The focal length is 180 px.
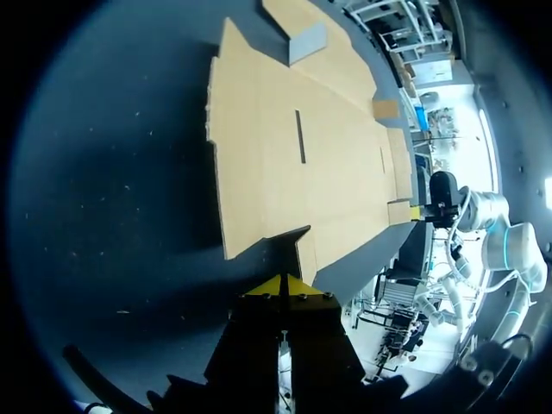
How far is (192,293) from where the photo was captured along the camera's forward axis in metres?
0.078

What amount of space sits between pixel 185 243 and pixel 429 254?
4300mm

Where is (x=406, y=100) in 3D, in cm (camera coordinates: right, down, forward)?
(101.6, -93.1, 102.7)

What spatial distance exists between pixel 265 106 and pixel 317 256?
0.118 meters

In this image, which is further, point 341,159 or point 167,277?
point 341,159

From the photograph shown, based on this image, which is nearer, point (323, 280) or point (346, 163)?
point (323, 280)

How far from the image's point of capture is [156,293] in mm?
65

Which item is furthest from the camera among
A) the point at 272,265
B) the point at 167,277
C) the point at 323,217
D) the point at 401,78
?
the point at 401,78

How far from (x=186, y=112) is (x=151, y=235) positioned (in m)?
0.063

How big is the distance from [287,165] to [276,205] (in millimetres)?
30

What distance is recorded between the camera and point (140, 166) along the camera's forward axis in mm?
61

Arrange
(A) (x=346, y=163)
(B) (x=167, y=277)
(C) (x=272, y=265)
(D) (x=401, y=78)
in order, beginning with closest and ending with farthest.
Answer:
(B) (x=167, y=277), (C) (x=272, y=265), (A) (x=346, y=163), (D) (x=401, y=78)

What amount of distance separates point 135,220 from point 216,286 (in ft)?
0.176

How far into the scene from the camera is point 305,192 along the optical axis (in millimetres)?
132

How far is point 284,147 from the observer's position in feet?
0.388

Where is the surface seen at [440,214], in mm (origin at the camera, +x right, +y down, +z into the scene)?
(297, 2, 250)

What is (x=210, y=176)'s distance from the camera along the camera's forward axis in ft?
0.281

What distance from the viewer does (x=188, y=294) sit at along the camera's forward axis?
76mm

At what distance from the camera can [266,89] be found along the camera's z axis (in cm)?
10.6

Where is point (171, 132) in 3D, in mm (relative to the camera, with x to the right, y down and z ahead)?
(-55, -39, 70)

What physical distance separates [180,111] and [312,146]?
0.101m

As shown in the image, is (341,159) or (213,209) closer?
(213,209)

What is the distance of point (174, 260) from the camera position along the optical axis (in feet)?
0.240
